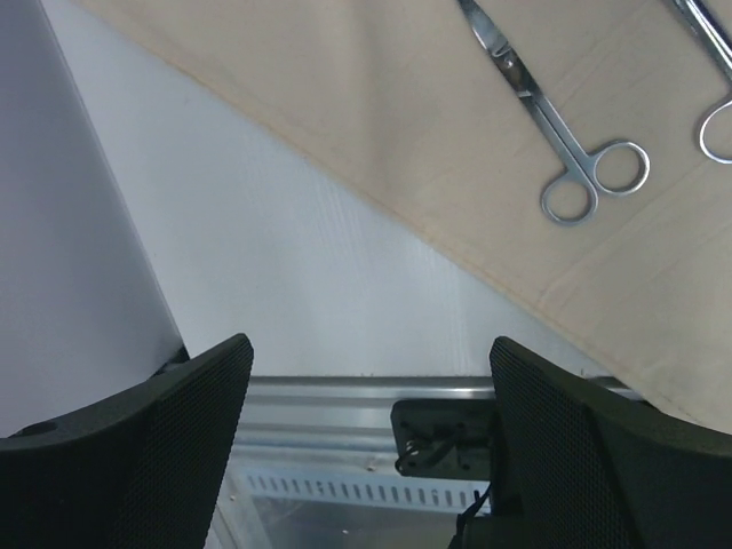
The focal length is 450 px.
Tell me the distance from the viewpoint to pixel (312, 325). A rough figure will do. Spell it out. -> Thirty-one centimetres
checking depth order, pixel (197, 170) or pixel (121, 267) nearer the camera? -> Pixel (197, 170)
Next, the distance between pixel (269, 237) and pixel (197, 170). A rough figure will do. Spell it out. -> Six centimetres
